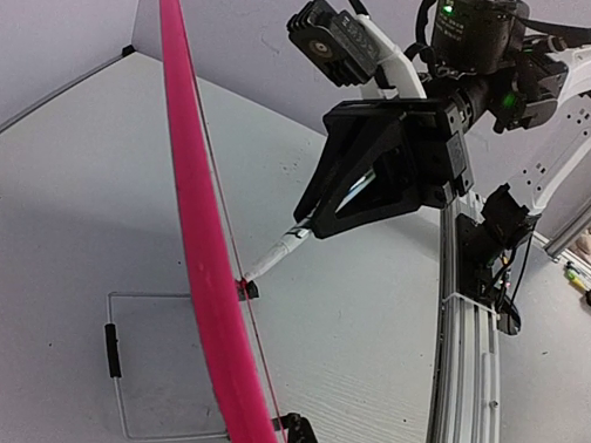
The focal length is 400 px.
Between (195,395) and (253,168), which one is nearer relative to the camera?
(195,395)

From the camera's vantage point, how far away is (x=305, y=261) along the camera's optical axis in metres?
0.526

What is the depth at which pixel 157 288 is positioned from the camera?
1.380 ft

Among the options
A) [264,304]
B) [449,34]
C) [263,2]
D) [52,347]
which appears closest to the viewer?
[449,34]

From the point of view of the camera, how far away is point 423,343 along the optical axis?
0.506 m

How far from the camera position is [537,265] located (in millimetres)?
745

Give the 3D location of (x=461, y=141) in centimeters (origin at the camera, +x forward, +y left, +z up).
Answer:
(23.0, -10.3, 5.0)

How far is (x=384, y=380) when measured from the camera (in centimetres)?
44.5

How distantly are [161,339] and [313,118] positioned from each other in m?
0.543

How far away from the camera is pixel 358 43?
209mm

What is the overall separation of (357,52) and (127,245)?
1.156 feet

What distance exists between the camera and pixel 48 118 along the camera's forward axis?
53.2 centimetres

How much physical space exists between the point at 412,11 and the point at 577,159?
1.211 feet

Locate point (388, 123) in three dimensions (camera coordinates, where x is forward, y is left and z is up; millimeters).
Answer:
(224, -54, 57)

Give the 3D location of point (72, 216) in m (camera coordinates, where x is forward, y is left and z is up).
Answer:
(0.437, 0.273, 0.008)

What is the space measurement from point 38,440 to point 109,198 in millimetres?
309

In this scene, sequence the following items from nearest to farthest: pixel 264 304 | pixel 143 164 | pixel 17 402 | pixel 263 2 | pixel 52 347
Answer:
pixel 17 402, pixel 52 347, pixel 264 304, pixel 143 164, pixel 263 2

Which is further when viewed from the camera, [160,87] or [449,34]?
[160,87]

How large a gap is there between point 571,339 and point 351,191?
2.246 feet

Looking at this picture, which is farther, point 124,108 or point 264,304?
point 124,108

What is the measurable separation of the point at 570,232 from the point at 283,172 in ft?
2.129

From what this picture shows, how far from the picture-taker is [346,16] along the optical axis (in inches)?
7.90

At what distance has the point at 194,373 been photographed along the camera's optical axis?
0.372 m
